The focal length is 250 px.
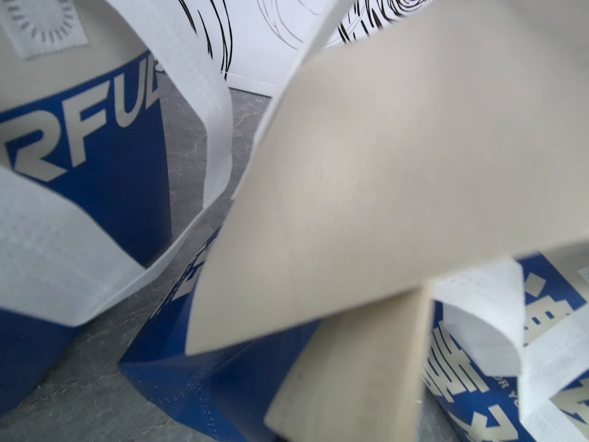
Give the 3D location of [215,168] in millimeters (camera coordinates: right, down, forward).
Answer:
(-38, -24, 126)

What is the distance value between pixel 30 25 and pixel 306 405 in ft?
0.477

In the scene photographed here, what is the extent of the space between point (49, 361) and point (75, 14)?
0.680 feet

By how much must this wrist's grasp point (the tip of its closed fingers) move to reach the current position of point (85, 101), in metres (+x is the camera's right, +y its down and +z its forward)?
(-0.103, -0.102, 0.027)

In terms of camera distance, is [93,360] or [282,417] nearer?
[282,417]

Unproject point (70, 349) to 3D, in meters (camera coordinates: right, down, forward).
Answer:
(-0.182, 0.098, 0.216)

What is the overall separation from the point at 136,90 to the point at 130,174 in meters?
0.048

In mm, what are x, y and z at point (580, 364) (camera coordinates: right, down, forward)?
(186, 87, 143)

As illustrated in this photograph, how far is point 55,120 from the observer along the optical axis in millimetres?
114

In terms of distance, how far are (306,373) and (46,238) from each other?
7.6 cm

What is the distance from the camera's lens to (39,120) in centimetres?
10.9

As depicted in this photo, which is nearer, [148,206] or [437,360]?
[148,206]

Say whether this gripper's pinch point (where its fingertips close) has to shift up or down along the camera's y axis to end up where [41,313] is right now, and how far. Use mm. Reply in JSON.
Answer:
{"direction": "up", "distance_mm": 28}

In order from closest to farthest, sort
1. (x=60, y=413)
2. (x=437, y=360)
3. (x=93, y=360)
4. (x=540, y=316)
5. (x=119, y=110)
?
(x=119, y=110) < (x=540, y=316) < (x=60, y=413) < (x=93, y=360) < (x=437, y=360)

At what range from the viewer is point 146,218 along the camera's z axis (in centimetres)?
21.3

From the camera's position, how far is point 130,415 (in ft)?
0.673

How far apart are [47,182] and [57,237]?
0.236 ft

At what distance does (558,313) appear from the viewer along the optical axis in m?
0.155

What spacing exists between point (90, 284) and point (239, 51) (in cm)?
50.0

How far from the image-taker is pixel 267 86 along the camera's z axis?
527 mm

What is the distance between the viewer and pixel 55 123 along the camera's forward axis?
11.4 centimetres

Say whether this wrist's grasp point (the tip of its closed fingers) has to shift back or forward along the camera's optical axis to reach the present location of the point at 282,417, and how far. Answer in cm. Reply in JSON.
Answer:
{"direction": "back", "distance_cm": 3.2}

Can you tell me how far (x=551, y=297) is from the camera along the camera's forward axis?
0.161 meters

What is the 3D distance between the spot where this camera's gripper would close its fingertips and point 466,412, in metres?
0.246

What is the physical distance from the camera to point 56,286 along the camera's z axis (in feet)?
0.244

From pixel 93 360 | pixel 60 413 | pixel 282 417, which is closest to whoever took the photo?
pixel 282 417

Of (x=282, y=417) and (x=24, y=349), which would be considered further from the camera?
(x=24, y=349)
